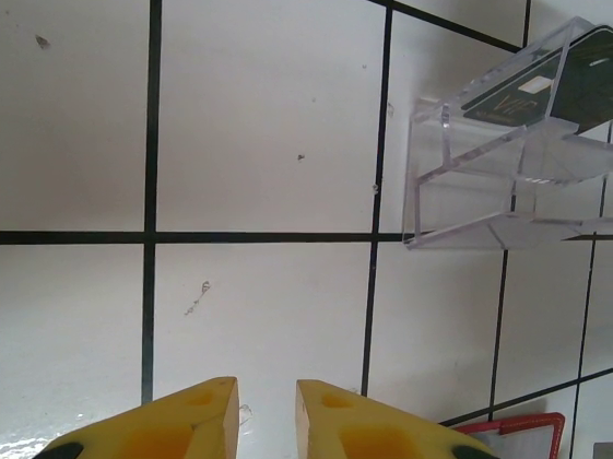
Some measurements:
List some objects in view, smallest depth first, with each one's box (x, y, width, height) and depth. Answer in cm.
1. green card: [461, 26, 152, 107], 17.9 cm
2. clear plastic holder: [403, 17, 210, 232], 22.4 cm

